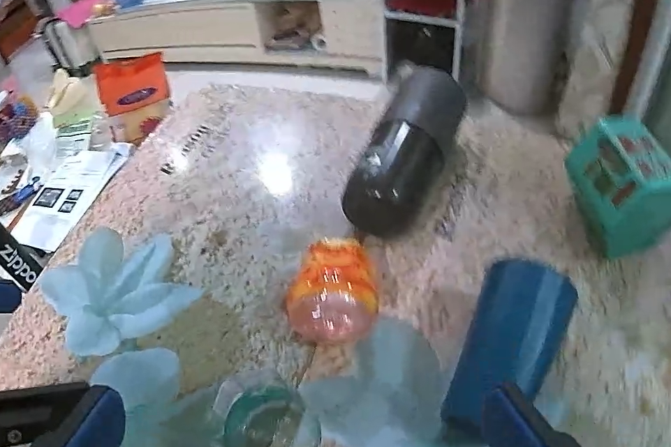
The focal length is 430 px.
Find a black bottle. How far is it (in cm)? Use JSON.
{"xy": [389, 185], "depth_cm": 32.5}
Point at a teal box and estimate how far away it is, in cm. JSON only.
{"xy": [630, 191], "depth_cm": 26.4}
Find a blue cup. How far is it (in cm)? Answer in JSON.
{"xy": [525, 305], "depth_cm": 24.5}
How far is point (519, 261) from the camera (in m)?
0.26
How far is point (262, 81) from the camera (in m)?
1.87
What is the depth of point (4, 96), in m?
1.08
